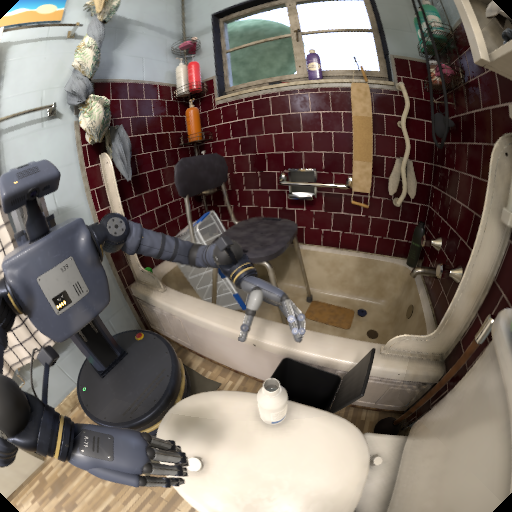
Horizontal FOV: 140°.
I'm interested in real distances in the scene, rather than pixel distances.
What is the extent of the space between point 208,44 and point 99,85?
31.02 inches

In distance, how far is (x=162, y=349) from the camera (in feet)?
2.58

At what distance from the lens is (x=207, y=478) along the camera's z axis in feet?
0.83

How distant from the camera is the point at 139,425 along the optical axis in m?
0.48

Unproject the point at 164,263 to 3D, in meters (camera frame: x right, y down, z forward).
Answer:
(-0.582, 0.048, 1.252)

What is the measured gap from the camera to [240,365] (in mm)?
887

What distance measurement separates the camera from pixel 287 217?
1.28 m

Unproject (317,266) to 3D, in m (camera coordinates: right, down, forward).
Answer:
(0.383, 0.065, 1.272)

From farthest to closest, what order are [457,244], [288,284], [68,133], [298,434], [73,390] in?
1. [288,284]
2. [73,390]
3. [68,133]
4. [457,244]
5. [298,434]

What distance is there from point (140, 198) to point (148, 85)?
0.71 metres

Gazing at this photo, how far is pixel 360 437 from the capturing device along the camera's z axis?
0.31 m

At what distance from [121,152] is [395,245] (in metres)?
1.51

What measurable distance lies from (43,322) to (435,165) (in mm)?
1630

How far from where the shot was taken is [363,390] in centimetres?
34.7

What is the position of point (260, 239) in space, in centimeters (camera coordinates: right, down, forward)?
(2.0, -7.2, 91.4)

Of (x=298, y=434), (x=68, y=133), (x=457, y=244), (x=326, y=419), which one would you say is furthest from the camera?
(x=68, y=133)

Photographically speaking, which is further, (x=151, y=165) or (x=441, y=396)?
(x=151, y=165)

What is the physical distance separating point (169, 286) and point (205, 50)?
1.59 meters

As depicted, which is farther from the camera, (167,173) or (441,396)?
(167,173)

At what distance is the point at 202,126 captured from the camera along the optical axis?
3.970 ft

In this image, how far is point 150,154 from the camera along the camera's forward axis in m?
1.02

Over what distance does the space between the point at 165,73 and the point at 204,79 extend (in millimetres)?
269

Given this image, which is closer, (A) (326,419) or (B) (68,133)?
(A) (326,419)
